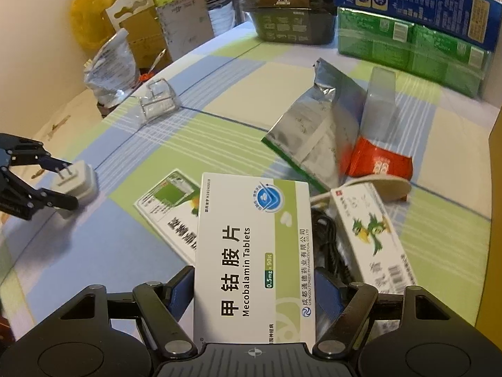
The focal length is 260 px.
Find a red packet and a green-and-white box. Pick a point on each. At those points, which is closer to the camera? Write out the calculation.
Red packet: pixel (368, 158), depth ≈ 22.5 cm
Green-and-white box: pixel (254, 267), depth ≈ 13.0 cm
Depths: 13.0 < 22.5
Closer: green-and-white box
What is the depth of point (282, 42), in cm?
44.1
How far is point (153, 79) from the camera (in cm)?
43.6
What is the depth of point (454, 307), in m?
0.148
